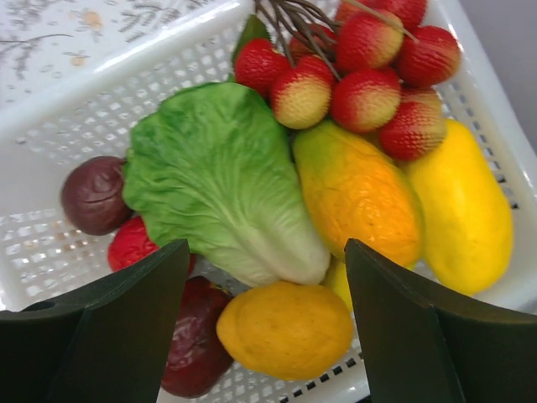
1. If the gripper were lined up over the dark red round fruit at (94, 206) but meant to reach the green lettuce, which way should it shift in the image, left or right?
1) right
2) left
1)
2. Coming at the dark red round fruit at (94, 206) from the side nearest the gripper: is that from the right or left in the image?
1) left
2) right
2)
